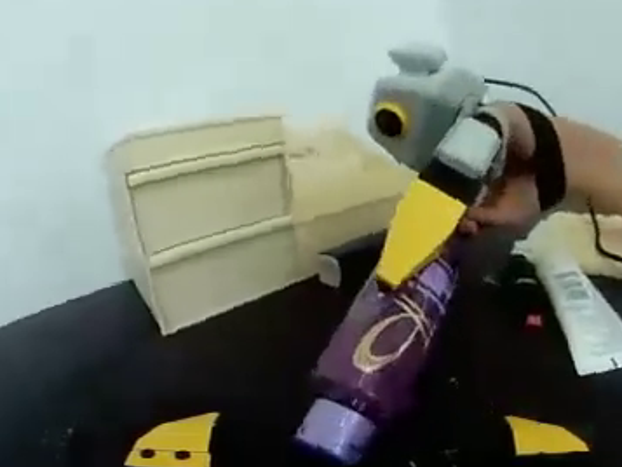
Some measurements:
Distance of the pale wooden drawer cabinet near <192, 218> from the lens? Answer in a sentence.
The depth of the pale wooden drawer cabinet near <192, 218> is 0.264 meters.
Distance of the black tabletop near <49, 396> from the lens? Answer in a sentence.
The depth of the black tabletop near <49, 396> is 0.186 meters.
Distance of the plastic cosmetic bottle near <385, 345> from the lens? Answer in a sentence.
The depth of the plastic cosmetic bottle near <385, 345> is 0.131 meters.
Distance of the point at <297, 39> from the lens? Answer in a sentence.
The depth of the point at <297, 39> is 0.531 meters.
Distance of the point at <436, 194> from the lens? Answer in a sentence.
The depth of the point at <436, 194> is 0.151 meters.
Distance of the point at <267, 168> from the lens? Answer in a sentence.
The depth of the point at <267, 168> is 0.294 meters.
